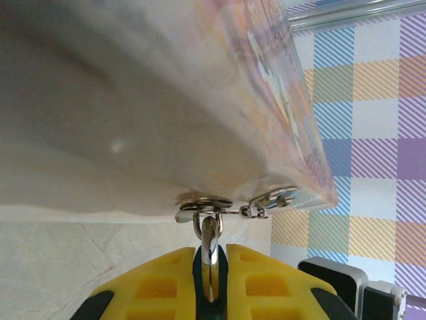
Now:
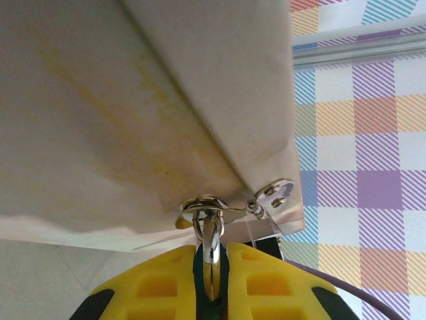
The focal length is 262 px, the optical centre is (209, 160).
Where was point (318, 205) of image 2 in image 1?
[351, 176]
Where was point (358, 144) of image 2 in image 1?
[401, 109]
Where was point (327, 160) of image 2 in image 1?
[363, 127]
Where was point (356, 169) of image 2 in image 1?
[397, 137]
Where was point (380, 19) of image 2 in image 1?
out of view
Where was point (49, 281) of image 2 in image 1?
[64, 243]
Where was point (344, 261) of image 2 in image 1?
[377, 234]
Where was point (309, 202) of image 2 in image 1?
[341, 172]
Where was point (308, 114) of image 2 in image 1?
[344, 77]
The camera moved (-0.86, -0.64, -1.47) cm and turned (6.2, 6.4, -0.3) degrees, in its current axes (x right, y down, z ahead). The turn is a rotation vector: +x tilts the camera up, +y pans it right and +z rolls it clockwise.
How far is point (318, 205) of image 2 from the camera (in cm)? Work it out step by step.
Same point in image 1: (351, 176)
Lens distortion: small
With the camera's turn undone = (351, 176) rotated by (-6.2, -6.4, 0.3) degrees = (316, 204)
Disparity in x = 316 - 318 = -2 px, too small to triangulate
Depth by eye: about 63.5 cm
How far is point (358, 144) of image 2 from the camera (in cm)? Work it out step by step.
Same point in image 1: (401, 109)
Lens distortion: small
With the camera's turn undone = (401, 109) rotated by (-6.2, -6.4, 0.3) degrees = (357, 141)
Disparity in y = 141 - 144 = -3 px, too small to triangulate
Depth by eye: about 62.7 cm
